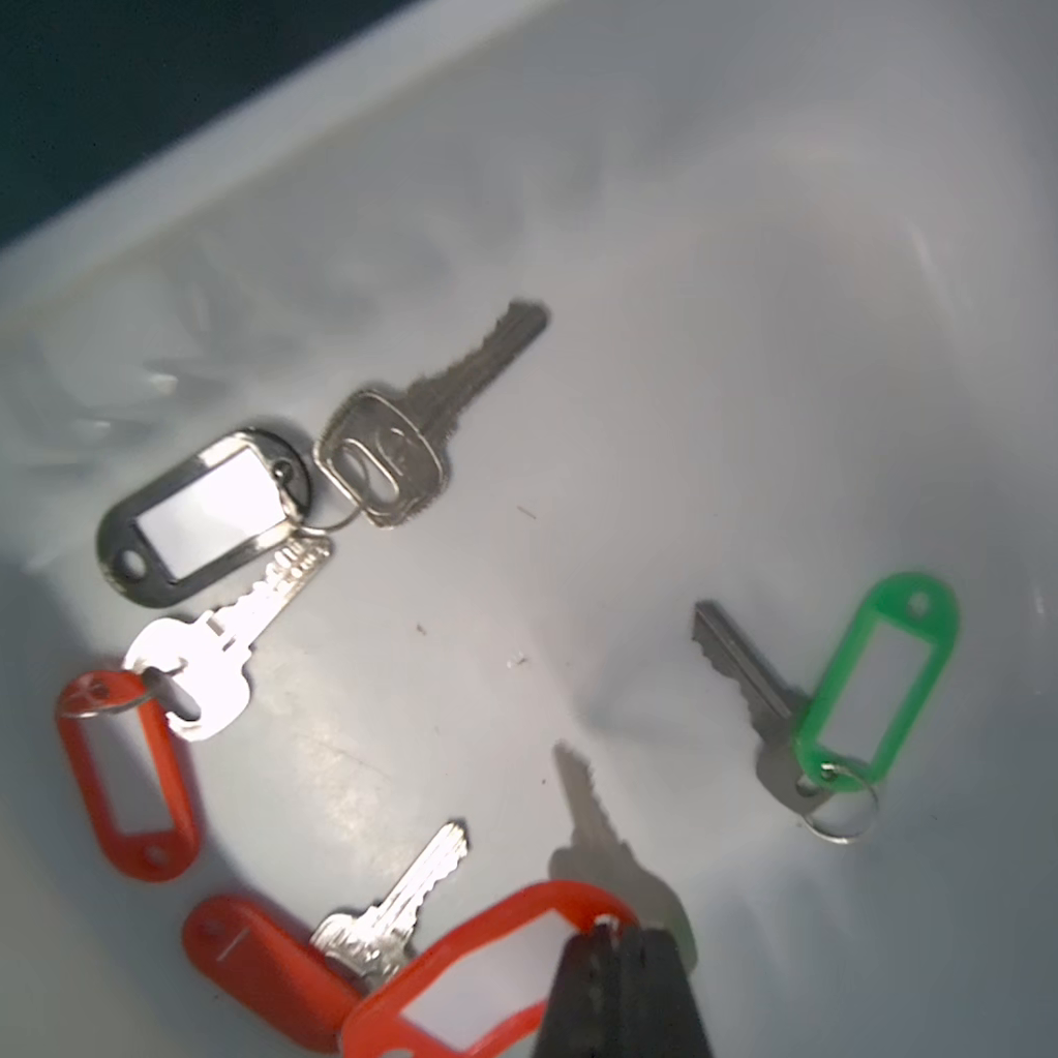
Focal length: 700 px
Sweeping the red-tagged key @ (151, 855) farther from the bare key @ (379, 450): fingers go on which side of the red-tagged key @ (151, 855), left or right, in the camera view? right
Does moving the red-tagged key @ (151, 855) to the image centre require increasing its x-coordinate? yes
